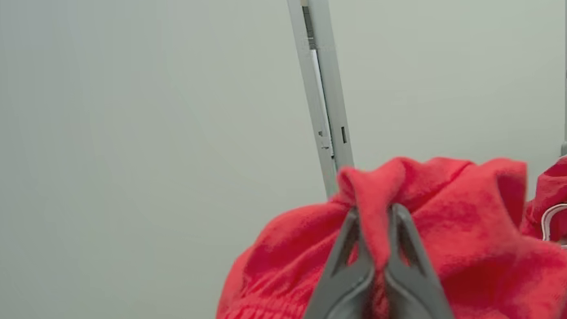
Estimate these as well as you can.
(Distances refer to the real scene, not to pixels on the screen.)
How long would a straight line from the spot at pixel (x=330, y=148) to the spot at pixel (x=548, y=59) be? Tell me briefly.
The distance is about 87.4 centimetres.
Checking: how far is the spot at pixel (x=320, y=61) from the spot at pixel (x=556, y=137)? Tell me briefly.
97.1 centimetres
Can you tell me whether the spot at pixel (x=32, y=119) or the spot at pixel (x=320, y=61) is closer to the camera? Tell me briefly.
Going with the spot at pixel (x=32, y=119).
